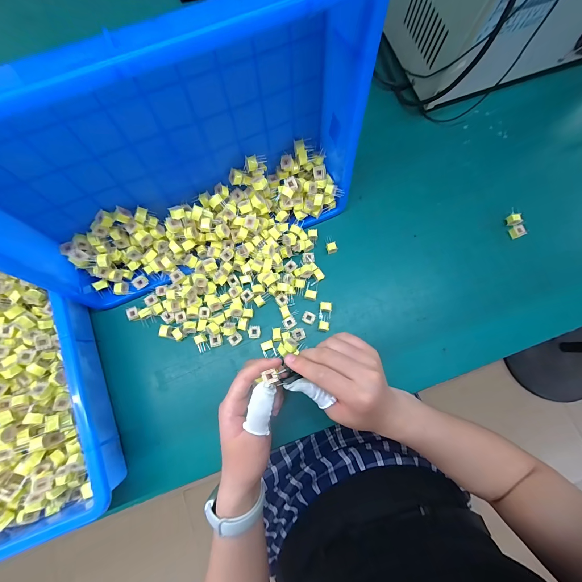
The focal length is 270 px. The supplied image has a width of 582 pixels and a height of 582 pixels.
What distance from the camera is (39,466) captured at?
28.1 cm

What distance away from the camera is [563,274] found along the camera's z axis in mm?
380

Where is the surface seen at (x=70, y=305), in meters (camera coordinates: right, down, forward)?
(-0.260, 0.017, 0.313)

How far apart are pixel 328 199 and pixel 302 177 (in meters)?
0.046

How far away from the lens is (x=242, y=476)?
10.57 inches

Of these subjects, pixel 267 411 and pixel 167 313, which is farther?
pixel 167 313

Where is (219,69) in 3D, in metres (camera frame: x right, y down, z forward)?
(-0.062, -0.190, 0.227)

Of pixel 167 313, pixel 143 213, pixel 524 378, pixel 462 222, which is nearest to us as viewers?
pixel 143 213

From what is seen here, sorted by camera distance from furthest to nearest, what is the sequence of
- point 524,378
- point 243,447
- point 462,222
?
point 524,378, point 462,222, point 243,447

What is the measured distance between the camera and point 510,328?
15.16 inches

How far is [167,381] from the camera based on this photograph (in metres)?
0.342

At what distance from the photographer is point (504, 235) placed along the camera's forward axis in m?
0.387

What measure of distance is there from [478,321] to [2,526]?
0.601 m

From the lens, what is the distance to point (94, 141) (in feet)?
0.765

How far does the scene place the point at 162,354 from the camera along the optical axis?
13.81 inches

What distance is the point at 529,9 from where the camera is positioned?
1.060ft

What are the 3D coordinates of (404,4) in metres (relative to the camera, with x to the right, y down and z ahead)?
(0.171, -0.429, 0.398)

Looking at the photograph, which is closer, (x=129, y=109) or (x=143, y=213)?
(x=129, y=109)

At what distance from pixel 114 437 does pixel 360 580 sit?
342 mm

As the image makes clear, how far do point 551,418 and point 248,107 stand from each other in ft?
4.684

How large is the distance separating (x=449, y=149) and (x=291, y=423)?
0.536 meters

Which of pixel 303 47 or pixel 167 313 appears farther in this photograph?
pixel 167 313

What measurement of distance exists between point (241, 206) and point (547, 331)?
472 mm
